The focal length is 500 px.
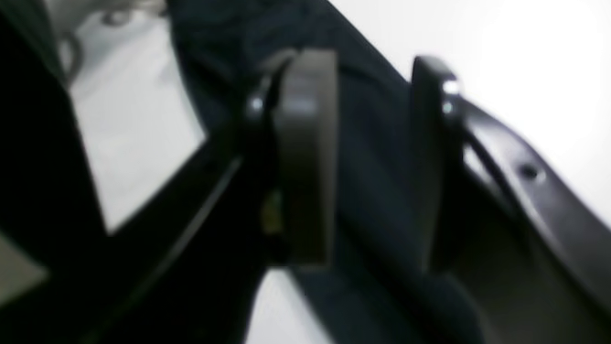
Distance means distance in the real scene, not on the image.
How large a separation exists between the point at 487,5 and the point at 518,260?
1.106ft

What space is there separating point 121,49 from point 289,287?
0.28 meters

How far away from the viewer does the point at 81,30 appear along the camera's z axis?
47.8 cm

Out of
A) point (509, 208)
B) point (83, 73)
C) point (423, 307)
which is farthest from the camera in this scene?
point (83, 73)

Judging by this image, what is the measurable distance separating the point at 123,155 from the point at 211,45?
0.10 m

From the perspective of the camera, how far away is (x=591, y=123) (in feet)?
0.91

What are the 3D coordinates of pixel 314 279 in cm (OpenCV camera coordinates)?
(0.6, 5.8, 27.9)

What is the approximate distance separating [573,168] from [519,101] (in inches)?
2.27

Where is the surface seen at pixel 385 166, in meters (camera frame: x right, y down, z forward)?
(0.049, -0.004, 0.301)

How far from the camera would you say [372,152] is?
0.31 metres

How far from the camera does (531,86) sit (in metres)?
0.30

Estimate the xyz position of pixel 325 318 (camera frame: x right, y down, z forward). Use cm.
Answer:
(1.1, 7.5, 26.7)

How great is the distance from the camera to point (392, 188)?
0.955 ft

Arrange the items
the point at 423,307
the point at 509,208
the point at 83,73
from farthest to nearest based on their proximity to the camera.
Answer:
1. the point at 83,73
2. the point at 423,307
3. the point at 509,208

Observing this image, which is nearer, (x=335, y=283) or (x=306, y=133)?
(x=306, y=133)

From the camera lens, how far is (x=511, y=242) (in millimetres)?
73

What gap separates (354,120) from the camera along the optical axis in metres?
0.32

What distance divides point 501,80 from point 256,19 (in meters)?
0.20

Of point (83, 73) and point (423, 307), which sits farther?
point (83, 73)

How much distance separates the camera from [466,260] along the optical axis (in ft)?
0.29

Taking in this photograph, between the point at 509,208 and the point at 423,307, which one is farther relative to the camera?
the point at 423,307

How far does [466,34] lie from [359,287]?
0.654ft

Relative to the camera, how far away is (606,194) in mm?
253
